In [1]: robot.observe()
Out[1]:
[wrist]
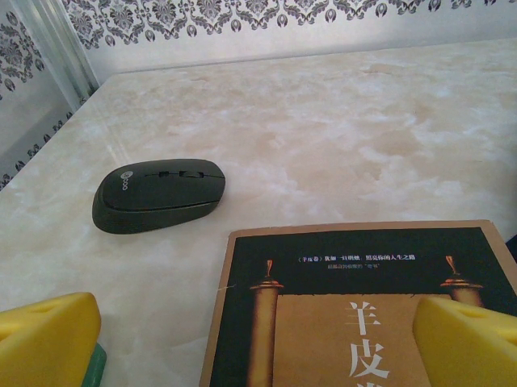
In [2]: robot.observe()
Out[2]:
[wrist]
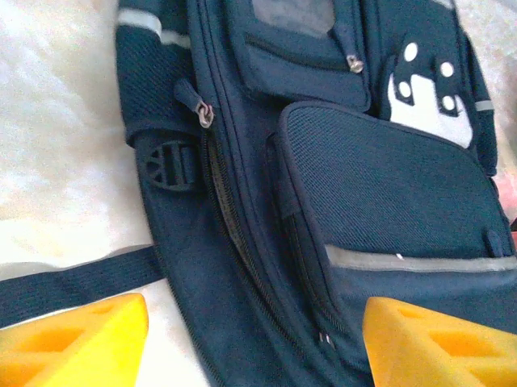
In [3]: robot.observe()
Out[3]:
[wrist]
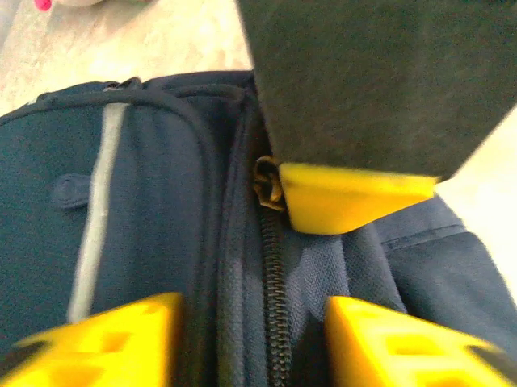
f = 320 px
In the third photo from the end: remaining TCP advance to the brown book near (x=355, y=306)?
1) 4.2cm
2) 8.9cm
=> 1
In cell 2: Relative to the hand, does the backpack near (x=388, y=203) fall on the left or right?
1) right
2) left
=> 1
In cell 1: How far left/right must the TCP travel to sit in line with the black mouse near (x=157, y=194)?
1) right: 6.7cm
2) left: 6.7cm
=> 2
